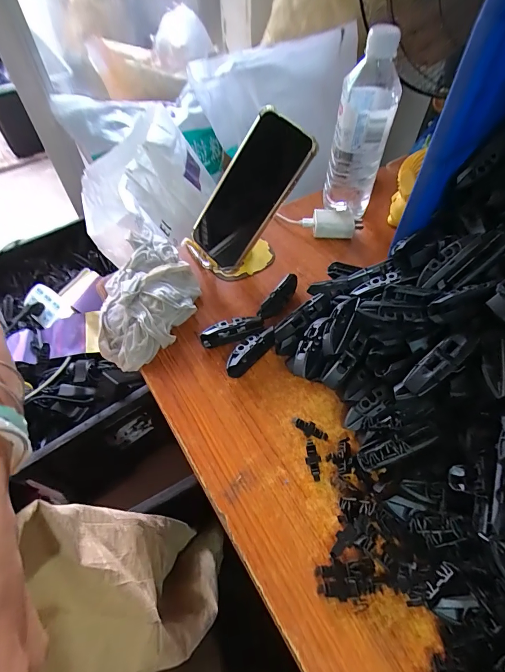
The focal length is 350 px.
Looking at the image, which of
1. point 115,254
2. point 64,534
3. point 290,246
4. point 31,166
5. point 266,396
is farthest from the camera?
point 31,166

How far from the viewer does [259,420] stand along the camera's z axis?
34.8cm

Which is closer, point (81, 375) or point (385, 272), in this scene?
point (385, 272)

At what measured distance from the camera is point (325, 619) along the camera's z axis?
0.846 ft

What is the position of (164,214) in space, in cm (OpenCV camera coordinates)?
(-17.9, -24.7, 71.8)

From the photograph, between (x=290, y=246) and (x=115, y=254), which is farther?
(x=115, y=254)

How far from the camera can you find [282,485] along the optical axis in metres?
0.309

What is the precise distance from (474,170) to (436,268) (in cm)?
10.5

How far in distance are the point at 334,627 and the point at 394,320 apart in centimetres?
24.5

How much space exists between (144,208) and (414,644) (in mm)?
709

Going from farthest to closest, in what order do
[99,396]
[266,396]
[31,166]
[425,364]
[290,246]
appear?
[31,166] > [99,396] > [290,246] > [266,396] > [425,364]

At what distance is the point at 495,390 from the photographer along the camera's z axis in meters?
0.279

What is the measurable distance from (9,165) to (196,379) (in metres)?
2.112

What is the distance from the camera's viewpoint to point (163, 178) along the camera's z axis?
0.719 meters

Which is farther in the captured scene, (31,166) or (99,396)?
(31,166)

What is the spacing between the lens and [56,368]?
75.1 centimetres

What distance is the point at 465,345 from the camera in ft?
0.966

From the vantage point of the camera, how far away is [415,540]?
10.89 inches

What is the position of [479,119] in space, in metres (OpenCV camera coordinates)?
(0.207, -0.198, 0.324)

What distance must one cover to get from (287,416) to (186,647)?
25.9 centimetres

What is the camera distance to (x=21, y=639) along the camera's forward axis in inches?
5.66

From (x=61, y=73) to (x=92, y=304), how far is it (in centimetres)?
163.1

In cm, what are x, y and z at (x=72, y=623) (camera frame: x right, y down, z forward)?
(-13.3, 21.2, 26.1)
